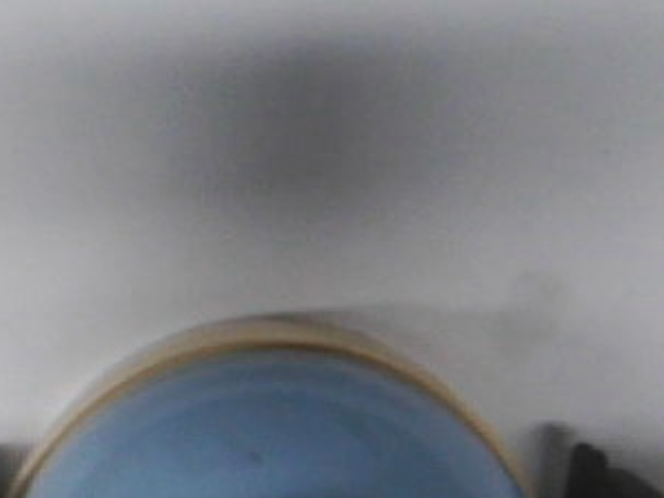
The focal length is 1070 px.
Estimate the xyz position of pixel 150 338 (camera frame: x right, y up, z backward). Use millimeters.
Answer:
(-21, -11, -124)

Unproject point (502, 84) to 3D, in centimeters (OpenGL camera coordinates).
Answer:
(2.0, 1.9, -12.9)

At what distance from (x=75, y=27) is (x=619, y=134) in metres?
0.065

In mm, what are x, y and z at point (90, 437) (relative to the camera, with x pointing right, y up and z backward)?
(-22, -17, -95)

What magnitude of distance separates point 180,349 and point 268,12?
4.2 cm

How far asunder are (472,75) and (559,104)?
11mm

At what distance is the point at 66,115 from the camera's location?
124mm

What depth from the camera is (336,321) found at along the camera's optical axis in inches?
4.99

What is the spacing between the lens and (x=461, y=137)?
0.129 meters

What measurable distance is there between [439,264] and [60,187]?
4.5 centimetres

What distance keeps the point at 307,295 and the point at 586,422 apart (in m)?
0.037

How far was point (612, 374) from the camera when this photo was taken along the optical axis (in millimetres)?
130

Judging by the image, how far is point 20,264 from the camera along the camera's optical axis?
0.123 meters

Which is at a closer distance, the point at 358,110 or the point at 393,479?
the point at 393,479

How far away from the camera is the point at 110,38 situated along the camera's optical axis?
0.124 metres

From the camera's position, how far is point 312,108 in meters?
0.127

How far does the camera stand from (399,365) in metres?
0.120

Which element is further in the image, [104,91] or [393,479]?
[104,91]

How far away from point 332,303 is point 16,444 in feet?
0.132

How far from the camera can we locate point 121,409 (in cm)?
9.7
